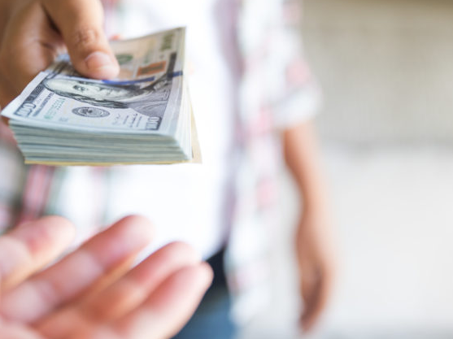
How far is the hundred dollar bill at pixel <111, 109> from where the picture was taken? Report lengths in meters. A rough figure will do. ~0.48m.
